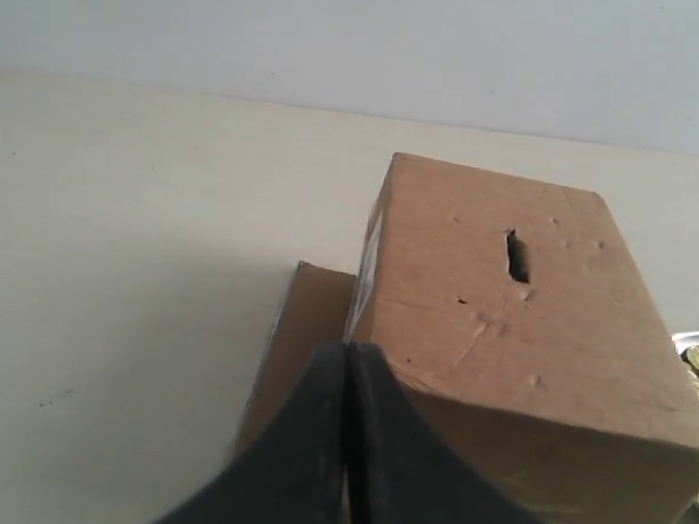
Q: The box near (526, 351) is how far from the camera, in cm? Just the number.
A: 24.0
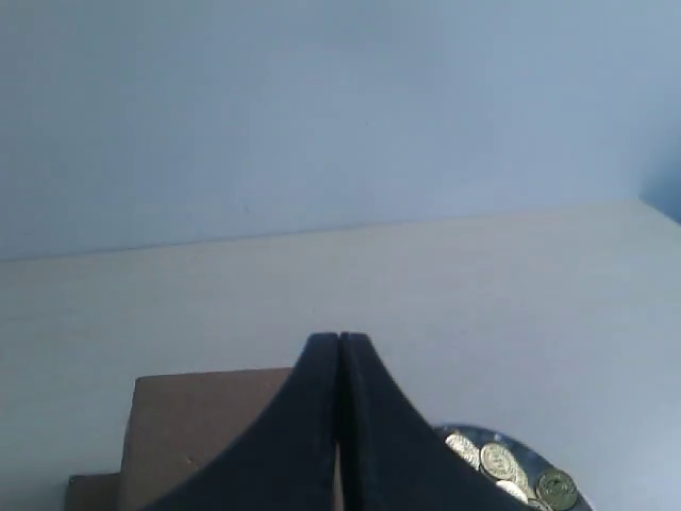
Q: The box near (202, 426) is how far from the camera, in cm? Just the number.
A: 35.0
